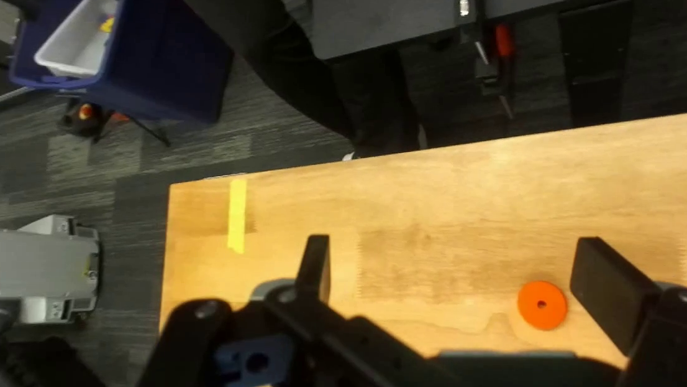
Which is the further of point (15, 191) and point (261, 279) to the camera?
point (15, 191)

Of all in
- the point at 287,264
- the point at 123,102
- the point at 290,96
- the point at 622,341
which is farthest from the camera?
the point at 123,102

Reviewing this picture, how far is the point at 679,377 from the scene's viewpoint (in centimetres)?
7.7

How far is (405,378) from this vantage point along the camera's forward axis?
7.9 cm

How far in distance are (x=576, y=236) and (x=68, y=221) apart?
205.9 centimetres

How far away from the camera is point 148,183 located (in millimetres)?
1880

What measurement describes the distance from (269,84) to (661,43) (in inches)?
36.56

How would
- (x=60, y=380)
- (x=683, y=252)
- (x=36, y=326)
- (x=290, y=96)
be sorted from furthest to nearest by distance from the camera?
(x=36, y=326) → (x=60, y=380) → (x=290, y=96) → (x=683, y=252)

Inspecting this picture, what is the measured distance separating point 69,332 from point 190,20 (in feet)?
4.507

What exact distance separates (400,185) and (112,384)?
1770 millimetres

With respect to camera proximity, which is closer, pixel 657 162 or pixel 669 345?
pixel 669 345

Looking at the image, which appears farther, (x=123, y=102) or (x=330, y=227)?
(x=123, y=102)

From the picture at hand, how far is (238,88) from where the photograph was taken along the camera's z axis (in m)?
1.727

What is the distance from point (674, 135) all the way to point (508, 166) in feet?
0.413

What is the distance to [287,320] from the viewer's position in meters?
0.106

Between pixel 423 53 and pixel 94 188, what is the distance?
1552 mm

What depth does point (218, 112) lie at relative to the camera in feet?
5.720

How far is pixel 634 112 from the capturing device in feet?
3.451

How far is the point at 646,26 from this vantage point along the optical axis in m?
1.074

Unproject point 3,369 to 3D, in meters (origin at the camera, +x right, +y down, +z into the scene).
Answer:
(-1.110, 0.575, 1.542)

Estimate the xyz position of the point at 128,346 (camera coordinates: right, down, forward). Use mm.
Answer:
(-814, 579, 1764)

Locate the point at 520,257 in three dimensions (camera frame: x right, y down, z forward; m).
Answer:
(0.151, 0.054, 0.381)

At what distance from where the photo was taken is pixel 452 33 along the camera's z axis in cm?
45.0
